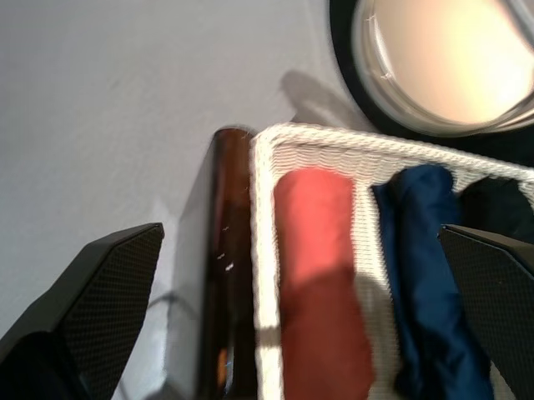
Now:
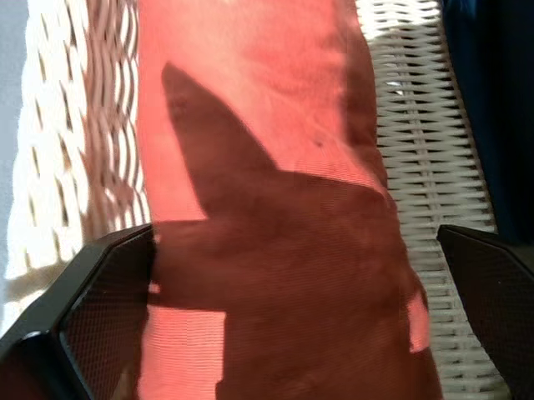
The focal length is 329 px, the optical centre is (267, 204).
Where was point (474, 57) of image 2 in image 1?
[386, 238]
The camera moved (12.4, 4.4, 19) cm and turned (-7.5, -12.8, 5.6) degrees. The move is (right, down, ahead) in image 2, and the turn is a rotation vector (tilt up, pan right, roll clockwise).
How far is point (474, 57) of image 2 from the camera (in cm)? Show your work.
Same point in image 1: (386, 238)
Lens distortion: small
With the camera's turn undone = (386, 238) rotated by (7.5, 12.8, -5.6) degrees = (479, 179)
Shift in y = 179 − 57 = 122 px
Pixels from centre = 179 − 204 = -25 px
Depth = (focal length × move down − pixels from centre × move ahead) / shift = (329 × 4.4 − (-25) × 19) / 122 = (1447.6 − (-475)) / 122 = 1922.6 / 122 = 15.8 cm
